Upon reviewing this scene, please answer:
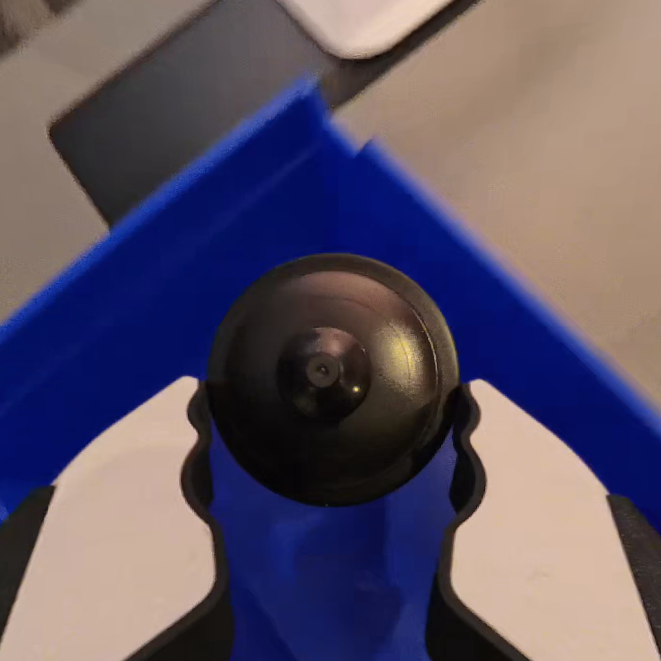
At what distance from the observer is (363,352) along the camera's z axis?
12.1 centimetres

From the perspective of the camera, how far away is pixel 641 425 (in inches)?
5.74

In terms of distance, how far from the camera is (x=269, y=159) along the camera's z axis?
0.21 meters

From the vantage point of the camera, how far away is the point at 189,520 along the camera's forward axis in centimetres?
8.0

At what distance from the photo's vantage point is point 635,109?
290mm

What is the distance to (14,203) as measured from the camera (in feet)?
1.11

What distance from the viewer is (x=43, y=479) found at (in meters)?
0.24

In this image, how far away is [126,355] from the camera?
231 millimetres
